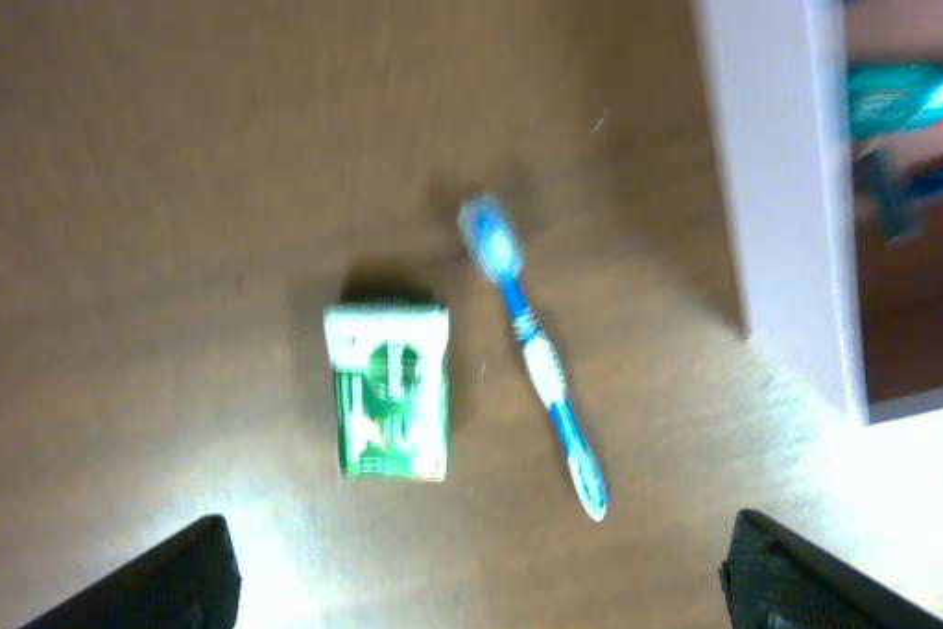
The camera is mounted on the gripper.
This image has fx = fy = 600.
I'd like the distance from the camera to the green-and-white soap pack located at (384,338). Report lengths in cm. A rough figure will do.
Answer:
27 cm
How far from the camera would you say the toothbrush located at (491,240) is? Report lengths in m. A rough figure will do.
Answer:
0.27 m
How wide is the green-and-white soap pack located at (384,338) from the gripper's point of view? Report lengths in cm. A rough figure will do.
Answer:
5 cm
